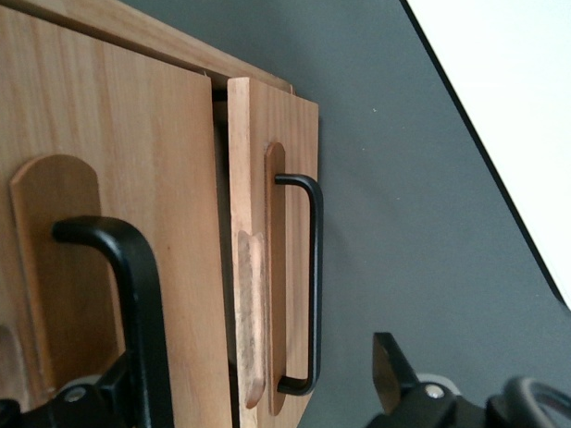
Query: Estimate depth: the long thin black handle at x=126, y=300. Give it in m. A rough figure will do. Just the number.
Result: 0.11
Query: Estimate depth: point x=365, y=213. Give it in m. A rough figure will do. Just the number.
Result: 0.36
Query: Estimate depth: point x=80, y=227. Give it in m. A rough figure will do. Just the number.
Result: 0.11
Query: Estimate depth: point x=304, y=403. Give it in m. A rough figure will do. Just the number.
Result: 0.36
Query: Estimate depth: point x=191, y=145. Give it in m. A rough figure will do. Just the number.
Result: 0.20
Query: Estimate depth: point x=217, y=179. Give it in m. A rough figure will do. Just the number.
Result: 0.23
